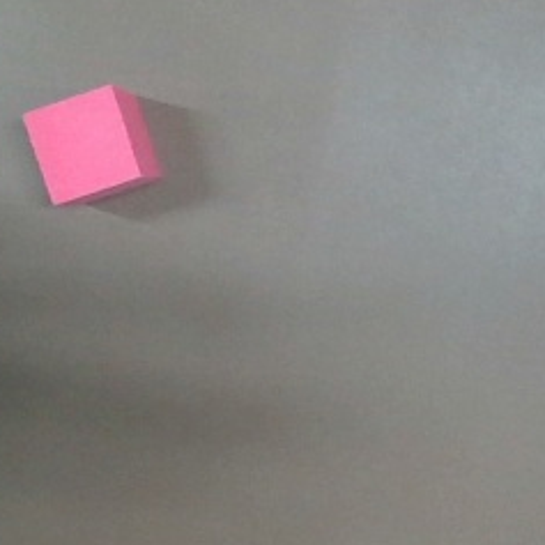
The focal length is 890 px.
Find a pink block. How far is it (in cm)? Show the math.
Pixel: (90, 139)
Endpoints: (77, 98), (109, 194)
Size in pixels = √((109 − 77)² + (194 − 98)²) = 101 px
Physical size ≈ 6.2 cm
Distance from the camera = focal length × physical size / size in pixels = 890 × 6.2 / 101 = 54.6 cm
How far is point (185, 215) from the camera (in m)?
0.619
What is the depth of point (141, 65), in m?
0.607
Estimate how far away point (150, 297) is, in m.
0.626
